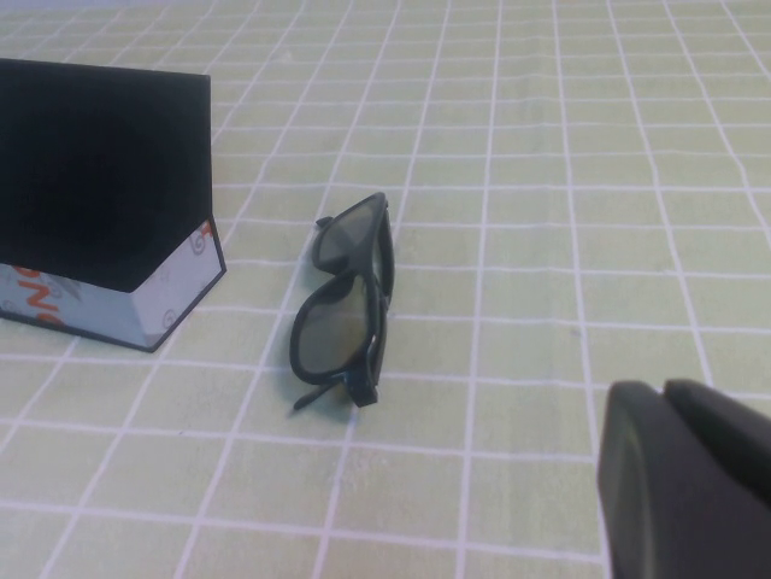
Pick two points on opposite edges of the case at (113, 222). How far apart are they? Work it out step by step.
Real size ≈ 13.7 cm
Edges: (113, 68), (113, 343)
Size in pixels = 343 - 68 = 275 px
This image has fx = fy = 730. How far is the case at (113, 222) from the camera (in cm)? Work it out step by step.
Distance = focal length · real size / size in pixels = 730 · 13.7 / 275 = 36.4 cm
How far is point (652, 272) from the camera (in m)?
0.377
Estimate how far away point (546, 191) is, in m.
0.442
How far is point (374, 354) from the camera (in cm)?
31.7
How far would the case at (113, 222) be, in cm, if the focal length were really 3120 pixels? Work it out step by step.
Distance = focal length · real size / size in pixels = 3120 · 13.7 / 275 = 155.4 cm
